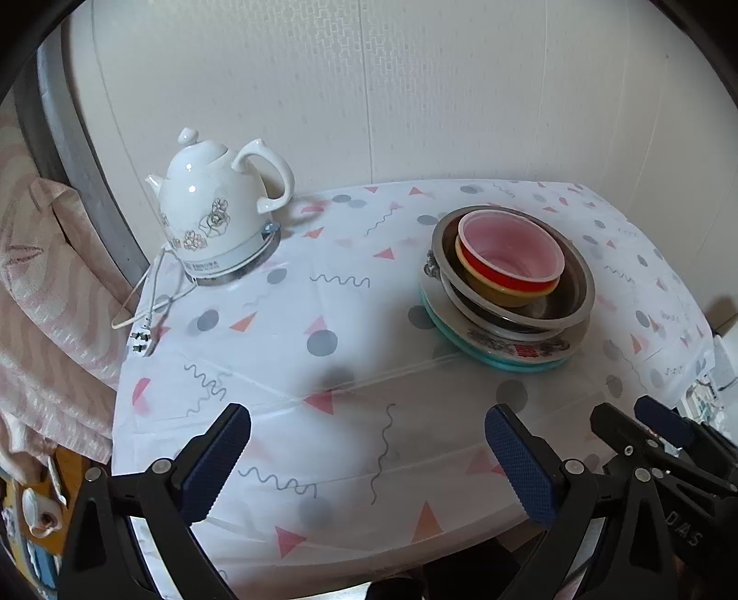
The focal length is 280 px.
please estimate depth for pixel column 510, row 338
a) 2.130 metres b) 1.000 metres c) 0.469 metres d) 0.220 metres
d) 0.220 metres

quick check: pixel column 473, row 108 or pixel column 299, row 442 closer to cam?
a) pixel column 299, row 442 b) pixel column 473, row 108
a) pixel column 299, row 442

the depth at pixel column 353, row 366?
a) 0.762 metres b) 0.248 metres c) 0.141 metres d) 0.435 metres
b) 0.248 metres

